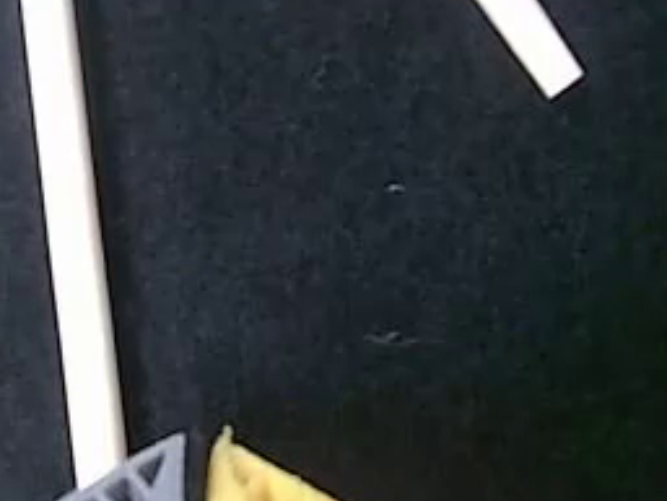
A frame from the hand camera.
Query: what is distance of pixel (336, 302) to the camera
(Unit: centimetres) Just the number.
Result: 14.1
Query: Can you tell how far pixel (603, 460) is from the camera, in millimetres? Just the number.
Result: 140
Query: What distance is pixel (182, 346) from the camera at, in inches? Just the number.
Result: 5.6
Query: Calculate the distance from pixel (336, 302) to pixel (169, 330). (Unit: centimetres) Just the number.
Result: 2.0
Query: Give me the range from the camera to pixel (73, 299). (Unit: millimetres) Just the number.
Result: 141
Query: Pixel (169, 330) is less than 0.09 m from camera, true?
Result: nope
